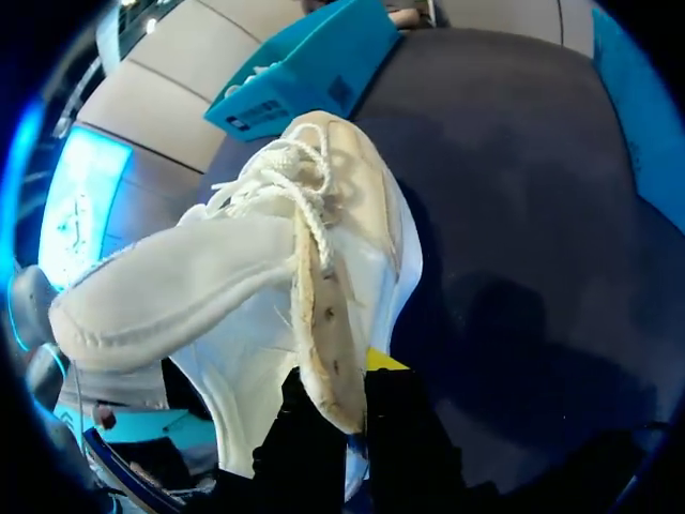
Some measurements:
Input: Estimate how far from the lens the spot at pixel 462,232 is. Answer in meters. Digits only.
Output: 0.19
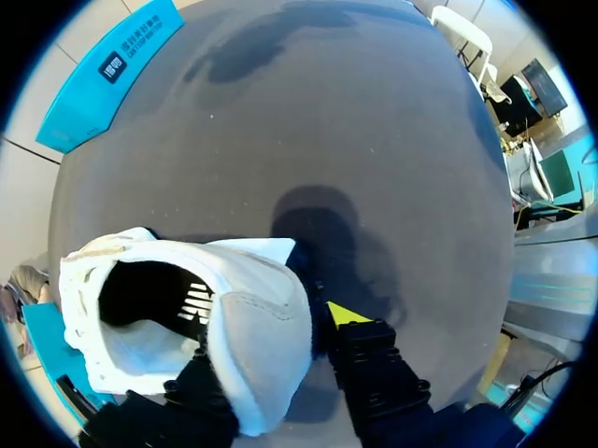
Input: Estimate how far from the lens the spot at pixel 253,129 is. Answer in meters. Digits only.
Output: 0.17
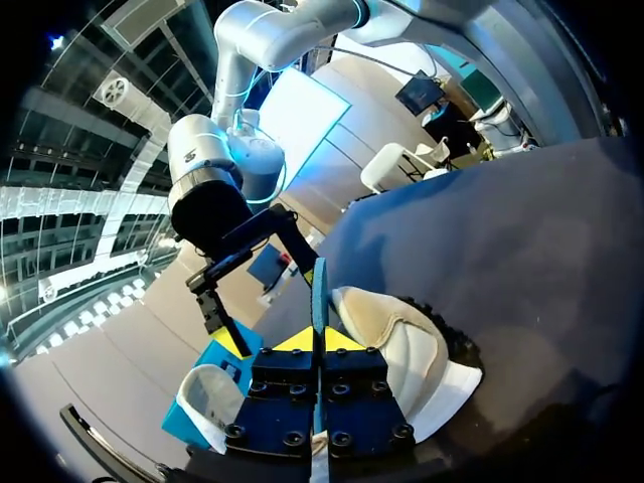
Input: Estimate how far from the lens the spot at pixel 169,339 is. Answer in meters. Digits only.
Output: 1.75
